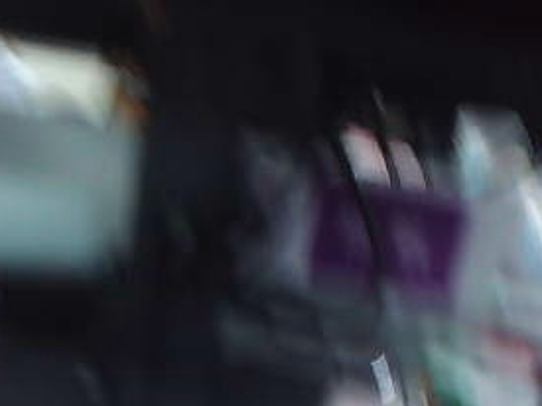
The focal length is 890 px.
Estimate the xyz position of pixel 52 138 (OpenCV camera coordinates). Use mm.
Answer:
(-168, -49, 687)

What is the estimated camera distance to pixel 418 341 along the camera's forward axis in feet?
2.234

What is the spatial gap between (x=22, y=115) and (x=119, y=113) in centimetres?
7.3

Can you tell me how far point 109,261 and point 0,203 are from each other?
0.324ft

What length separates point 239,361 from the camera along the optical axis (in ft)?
2.180

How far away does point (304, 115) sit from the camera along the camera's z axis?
0.592 meters

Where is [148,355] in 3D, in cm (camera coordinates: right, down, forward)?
(-8.6, 10.8, 62.2)

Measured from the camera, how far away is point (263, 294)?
2.198 ft

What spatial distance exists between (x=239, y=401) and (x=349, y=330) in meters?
0.114

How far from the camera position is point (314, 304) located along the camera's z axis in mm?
678

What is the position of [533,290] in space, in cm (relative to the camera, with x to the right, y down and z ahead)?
(22.4, 7.5, 76.9)

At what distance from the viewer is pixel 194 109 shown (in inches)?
22.85

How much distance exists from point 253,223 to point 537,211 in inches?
12.57

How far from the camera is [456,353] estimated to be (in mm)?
682

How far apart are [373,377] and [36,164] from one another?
0.308 metres

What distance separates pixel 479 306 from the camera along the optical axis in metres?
0.670

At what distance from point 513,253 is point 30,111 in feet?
1.372

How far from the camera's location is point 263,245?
62.4 cm
